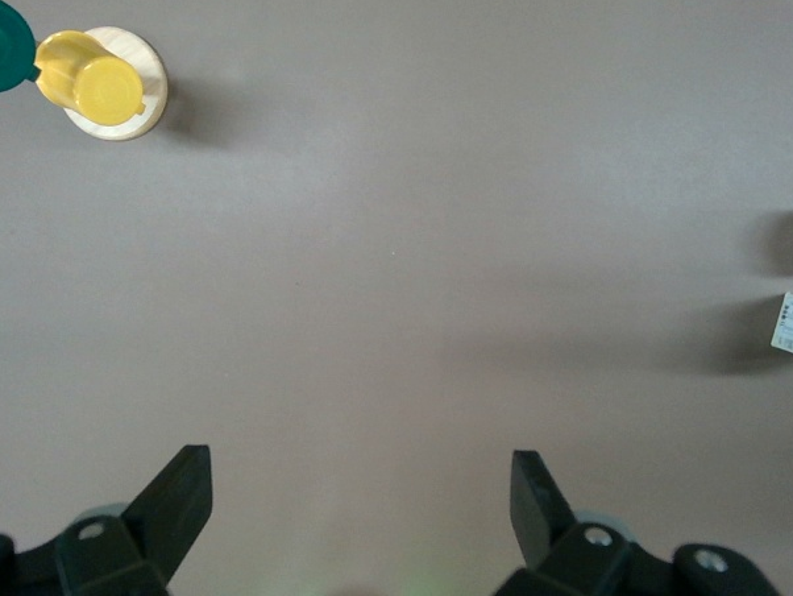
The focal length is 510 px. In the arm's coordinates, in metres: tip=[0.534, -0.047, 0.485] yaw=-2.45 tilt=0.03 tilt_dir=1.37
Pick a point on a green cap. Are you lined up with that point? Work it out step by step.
Green cap: at (1, 42)
Going straight down, the gripper lands at: (395, 292)
Offset right in the image ≈ -0.275 m
Offset up in the image ≈ 0.218 m
Image right, in the arm's axes = (cos(yaw), sin(yaw)) = (cos(-2.45), sin(-2.45)) = (-0.770, -0.638)
Image up, in the arm's axes = (-sin(yaw), cos(yaw)) = (0.638, -0.770)
Move = offset right × image right + offset up × image up = -0.275 × (-0.770, -0.638) + 0.218 × (0.638, -0.770) = (0.351, 0.008) m
New position = tip + move = (0.534, -0.047) + (0.351, 0.008) = (0.885, -0.039) m
Length of the move = √(0.351² + 0.008²) = 0.351 m
Lined up (within 0.02 m)? 0.351 ≥ 0.02, so no
